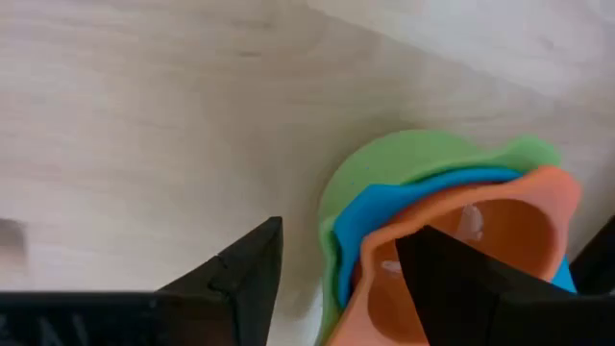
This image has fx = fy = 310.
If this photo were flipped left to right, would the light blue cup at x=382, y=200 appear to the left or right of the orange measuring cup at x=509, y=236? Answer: right
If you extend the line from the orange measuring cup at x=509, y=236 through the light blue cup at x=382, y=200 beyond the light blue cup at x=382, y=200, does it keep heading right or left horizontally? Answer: left
